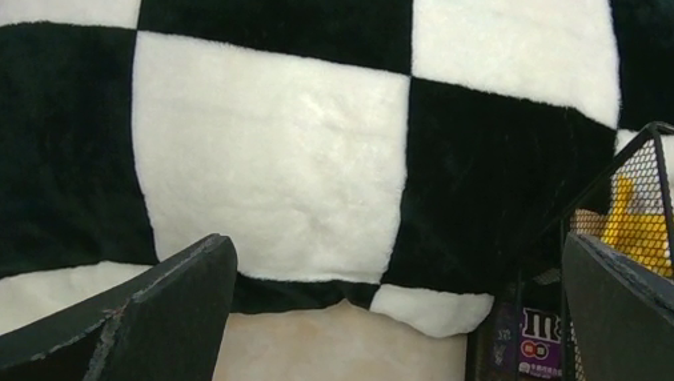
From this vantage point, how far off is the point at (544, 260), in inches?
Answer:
14.5
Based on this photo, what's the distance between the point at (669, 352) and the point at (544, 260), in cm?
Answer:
29.3
